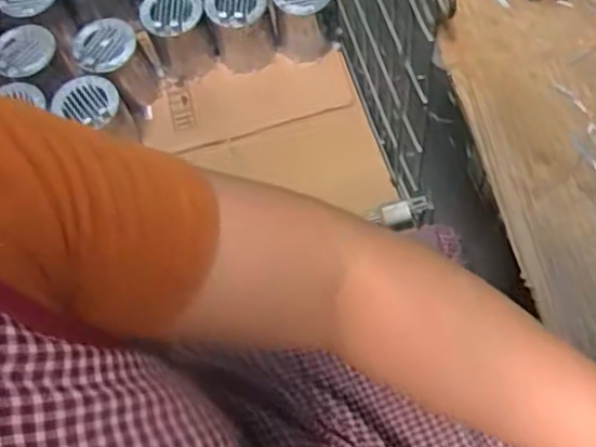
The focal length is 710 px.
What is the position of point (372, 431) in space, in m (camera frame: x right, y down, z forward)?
(0.063, 0.173, 0.597)

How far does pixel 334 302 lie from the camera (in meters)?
0.361

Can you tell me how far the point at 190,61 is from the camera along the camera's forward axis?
3.470ft

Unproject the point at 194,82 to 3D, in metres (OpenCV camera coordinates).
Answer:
(-0.157, -0.213, 1.065)

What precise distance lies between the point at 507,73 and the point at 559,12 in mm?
82

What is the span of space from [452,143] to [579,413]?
1.148m

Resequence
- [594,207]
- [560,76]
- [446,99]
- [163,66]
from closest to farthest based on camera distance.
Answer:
[594,207] → [560,76] → [163,66] → [446,99]

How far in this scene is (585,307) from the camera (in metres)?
0.484

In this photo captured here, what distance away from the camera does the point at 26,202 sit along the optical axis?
259mm

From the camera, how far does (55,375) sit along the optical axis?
0.880 ft

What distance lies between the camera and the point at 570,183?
51.7 cm

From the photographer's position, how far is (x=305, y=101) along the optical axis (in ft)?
3.389

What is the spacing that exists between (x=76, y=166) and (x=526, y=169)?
355 mm

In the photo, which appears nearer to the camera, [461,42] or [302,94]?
[461,42]

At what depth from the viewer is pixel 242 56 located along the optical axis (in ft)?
3.450

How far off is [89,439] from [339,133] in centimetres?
80.2

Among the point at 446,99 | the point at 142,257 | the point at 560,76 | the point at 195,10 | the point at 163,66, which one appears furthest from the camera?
the point at 446,99

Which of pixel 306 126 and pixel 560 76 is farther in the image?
pixel 306 126

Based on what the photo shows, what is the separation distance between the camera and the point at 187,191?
30.7 centimetres

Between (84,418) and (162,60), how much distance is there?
860 mm

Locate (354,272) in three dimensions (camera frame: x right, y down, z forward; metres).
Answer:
(0.029, 0.025, 0.360)

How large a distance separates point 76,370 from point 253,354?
298mm

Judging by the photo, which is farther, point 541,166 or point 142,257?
point 541,166
